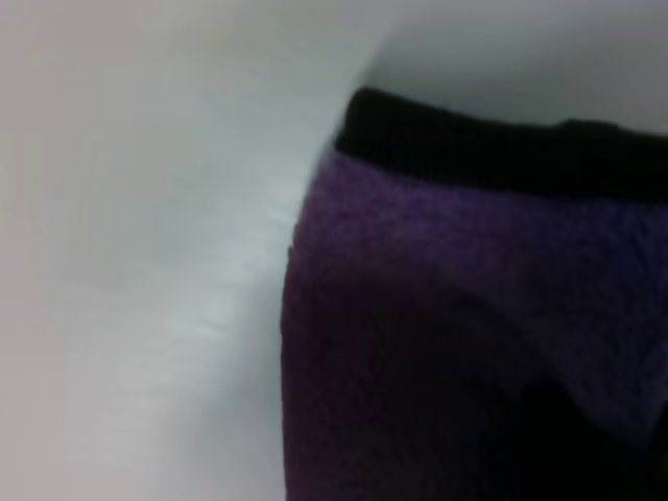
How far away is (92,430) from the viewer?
0.403 ft

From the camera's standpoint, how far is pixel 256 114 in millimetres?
106

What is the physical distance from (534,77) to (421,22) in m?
0.021

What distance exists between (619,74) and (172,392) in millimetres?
96

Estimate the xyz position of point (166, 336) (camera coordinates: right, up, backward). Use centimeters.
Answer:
(-3.0, -1.5, -11.8)

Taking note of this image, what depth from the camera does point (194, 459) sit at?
12.3 centimetres

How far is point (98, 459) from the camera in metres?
0.124

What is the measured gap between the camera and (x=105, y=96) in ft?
0.341

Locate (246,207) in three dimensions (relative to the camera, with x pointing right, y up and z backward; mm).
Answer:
(-14, 9, -112)

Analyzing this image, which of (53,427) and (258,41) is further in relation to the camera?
(53,427)

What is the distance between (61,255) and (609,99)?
9.7cm

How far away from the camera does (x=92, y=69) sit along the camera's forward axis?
0.338ft

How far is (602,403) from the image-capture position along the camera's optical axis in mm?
120

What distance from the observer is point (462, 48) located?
10.3 cm

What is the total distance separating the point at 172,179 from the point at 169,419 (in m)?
0.046

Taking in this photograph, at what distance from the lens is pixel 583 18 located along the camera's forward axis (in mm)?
102

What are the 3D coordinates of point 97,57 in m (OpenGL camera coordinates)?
(-0.037, 0.032, -0.103)

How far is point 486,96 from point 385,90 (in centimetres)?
1.7

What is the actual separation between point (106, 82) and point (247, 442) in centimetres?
7.0
